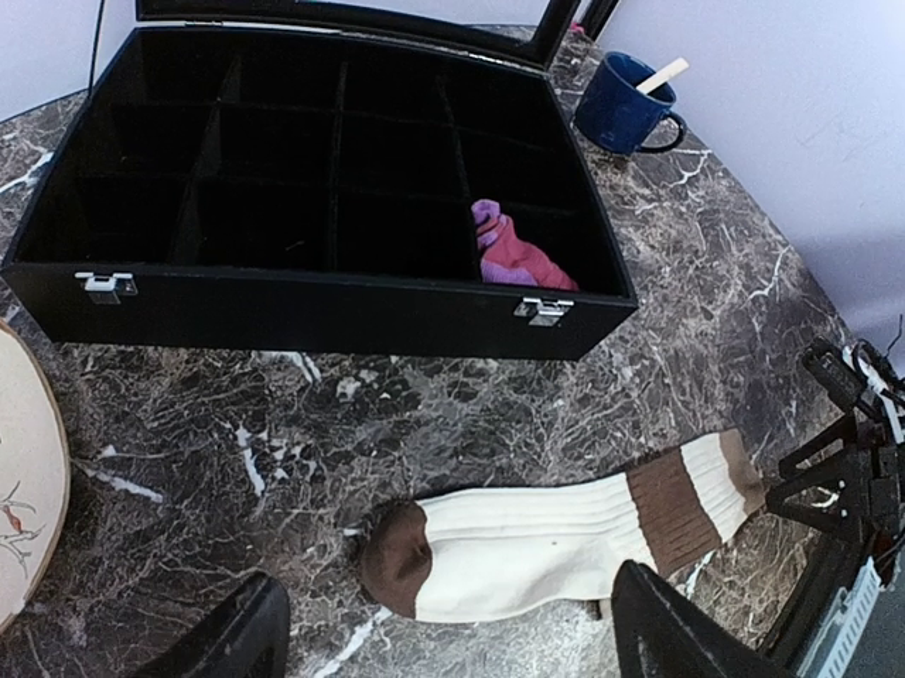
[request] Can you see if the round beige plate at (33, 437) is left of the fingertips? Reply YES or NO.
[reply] YES.
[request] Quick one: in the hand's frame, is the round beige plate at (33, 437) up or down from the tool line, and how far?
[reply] 1.6 in down.
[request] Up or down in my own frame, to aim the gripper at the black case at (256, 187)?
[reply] Up.
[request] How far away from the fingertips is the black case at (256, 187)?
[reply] 9.7 in.
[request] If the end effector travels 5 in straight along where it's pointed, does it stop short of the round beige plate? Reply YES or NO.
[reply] NO.
